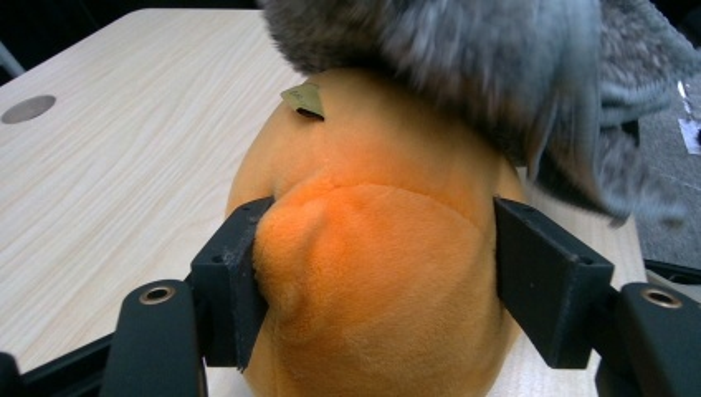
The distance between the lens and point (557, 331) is 0.07 metres.
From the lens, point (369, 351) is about 0.08 metres away.
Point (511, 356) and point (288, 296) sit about 0.13 metres from each other.
